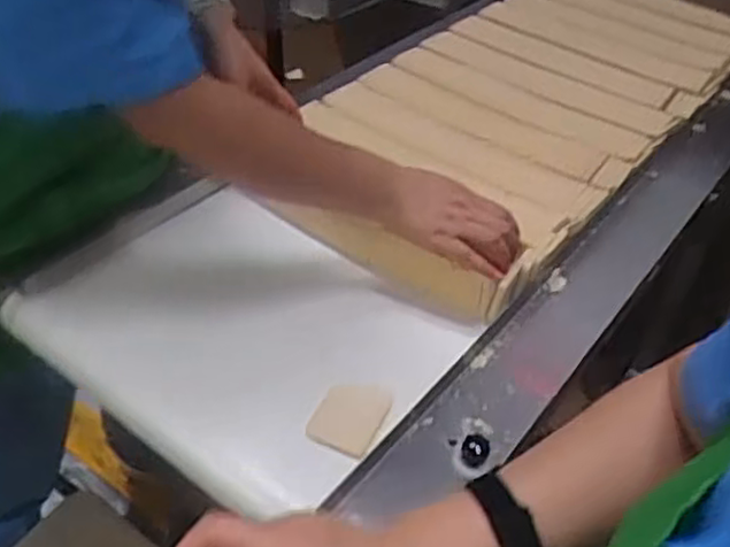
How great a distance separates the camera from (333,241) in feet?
2.811

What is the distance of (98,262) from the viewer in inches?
31.76

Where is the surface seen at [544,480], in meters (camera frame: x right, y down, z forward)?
(0.106, 0.122, 0.470)

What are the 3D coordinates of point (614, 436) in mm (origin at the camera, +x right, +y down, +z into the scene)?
(150, 98, 479)

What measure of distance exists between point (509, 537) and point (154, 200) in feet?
1.807

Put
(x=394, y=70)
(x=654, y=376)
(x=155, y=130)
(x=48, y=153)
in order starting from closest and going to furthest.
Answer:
(x=654, y=376), (x=155, y=130), (x=48, y=153), (x=394, y=70)

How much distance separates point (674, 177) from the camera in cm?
106.0

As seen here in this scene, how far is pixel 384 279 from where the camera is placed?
836 mm

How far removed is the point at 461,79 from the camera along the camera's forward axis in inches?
43.60

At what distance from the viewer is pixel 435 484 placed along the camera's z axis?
2.160ft

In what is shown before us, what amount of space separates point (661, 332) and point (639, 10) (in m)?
0.579

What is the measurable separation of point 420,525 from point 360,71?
2.560 ft

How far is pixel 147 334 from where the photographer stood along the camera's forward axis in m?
0.745

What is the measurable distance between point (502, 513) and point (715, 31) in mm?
1170

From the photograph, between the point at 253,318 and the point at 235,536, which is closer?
the point at 235,536

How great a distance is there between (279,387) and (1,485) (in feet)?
2.272

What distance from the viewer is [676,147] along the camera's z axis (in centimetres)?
112.5

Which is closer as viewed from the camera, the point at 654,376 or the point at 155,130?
the point at 654,376

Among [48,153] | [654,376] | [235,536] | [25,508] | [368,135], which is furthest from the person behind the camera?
[25,508]

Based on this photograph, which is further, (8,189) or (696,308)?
(696,308)

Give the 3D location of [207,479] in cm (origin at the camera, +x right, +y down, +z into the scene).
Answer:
(-13.1, 17.1, 65.6)

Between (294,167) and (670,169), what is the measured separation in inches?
24.01

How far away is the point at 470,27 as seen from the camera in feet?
4.019
